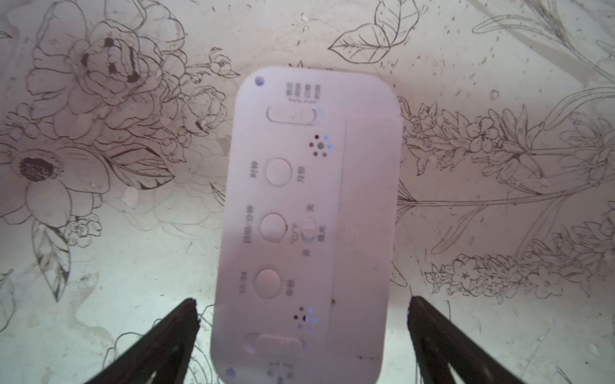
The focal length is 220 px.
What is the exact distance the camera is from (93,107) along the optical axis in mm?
147

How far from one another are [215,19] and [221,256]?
0.148m

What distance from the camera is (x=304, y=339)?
0.093 meters

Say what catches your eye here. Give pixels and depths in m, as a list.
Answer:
- plain rectangular panel [366,216]: 0.096 m

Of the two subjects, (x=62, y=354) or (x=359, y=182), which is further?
(x=62, y=354)

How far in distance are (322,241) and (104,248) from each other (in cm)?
14.8

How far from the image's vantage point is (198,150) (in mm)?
144

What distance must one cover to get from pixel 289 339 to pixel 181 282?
0.087 metres

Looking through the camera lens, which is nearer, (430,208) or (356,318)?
(356,318)

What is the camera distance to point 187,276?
141mm

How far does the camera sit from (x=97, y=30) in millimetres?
149

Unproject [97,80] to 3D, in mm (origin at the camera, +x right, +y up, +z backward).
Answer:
(-140, 69, -147)

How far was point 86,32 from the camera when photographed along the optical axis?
0.488ft

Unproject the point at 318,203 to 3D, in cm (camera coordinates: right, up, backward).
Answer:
(0.7, -0.6, -9.6)

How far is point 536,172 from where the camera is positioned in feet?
0.464

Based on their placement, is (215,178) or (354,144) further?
(215,178)

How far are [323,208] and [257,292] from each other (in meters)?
0.044

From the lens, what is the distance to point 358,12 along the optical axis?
0.483 feet
